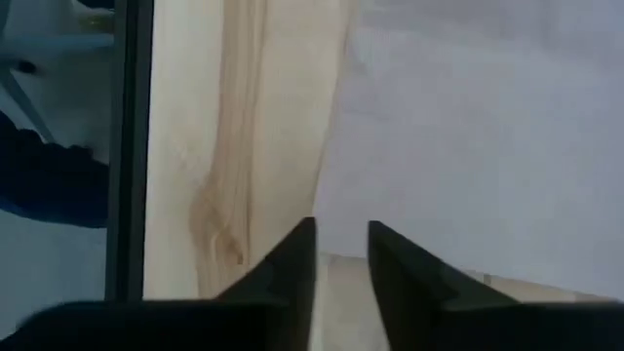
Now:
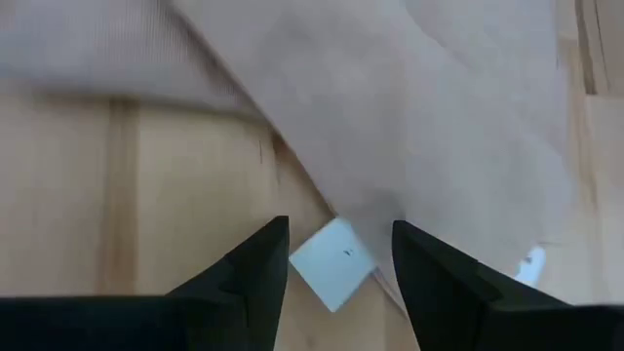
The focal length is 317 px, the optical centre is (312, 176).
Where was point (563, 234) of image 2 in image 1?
out of view
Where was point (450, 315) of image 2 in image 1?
on the gripper
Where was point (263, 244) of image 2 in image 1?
on the gripper
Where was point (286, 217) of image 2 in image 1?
on the gripper
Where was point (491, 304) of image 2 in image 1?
on the gripper
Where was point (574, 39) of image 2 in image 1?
out of view
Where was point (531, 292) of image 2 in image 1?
on the gripper
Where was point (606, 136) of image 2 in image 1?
out of view
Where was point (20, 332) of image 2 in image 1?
on the gripper
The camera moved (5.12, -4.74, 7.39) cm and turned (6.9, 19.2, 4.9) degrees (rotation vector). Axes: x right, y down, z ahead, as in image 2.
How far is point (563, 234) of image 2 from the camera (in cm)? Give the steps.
In image 1: out of view, so can't triangulate
Estimated depth ≈ 15.5 cm
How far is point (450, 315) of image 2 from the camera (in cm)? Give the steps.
In image 1: it moves with the camera, so can't triangulate
Estimated depth ≈ 7.0 cm
